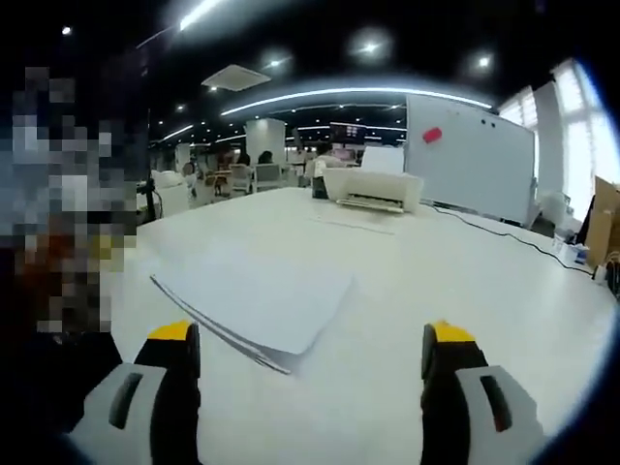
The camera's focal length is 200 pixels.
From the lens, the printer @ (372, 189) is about 79.6 cm away.
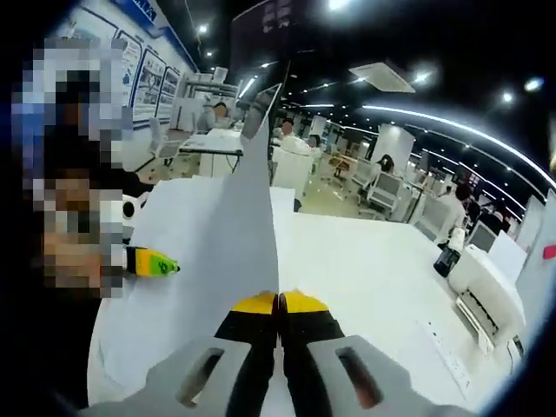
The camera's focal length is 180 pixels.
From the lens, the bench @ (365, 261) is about 42.7 cm away.
